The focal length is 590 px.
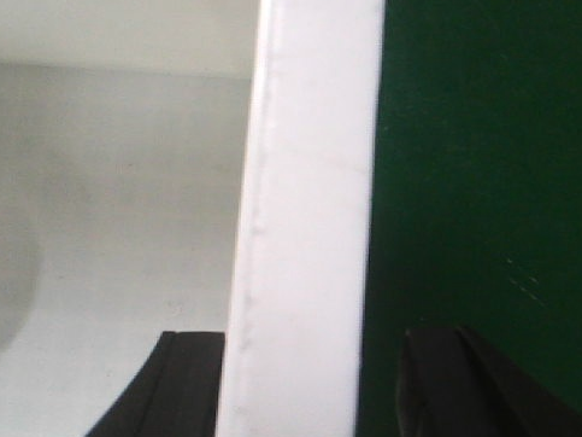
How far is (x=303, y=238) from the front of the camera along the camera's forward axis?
9.2 cm

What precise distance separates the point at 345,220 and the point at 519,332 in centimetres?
31.6

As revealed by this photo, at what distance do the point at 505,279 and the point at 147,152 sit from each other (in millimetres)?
233

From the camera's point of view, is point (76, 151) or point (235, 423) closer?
point (235, 423)

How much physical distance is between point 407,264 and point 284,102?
1.008 ft

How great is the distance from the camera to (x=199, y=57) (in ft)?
0.929

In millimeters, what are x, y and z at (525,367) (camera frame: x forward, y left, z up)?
(362, -144, -91)

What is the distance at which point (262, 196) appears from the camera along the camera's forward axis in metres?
0.093

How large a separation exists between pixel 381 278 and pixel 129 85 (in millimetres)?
194

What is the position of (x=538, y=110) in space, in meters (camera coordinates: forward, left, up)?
(0.407, -0.171, 0.075)

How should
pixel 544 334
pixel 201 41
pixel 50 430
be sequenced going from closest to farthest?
1. pixel 201 41
2. pixel 50 430
3. pixel 544 334

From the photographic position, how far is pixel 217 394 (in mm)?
92

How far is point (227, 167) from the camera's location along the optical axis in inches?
12.09

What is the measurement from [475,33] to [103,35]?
0.901 ft

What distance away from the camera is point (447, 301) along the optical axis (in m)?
0.379

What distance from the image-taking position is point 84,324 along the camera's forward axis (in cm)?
29.7

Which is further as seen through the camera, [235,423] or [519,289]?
[519,289]

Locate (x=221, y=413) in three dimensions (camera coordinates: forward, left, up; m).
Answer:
(0.083, 0.009, -0.027)

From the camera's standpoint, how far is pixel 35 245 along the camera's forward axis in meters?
0.306

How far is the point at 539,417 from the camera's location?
0.272 feet

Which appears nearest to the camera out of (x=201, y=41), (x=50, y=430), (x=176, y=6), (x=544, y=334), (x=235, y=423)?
(x=235, y=423)

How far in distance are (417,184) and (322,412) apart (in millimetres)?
334

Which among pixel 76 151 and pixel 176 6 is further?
pixel 76 151
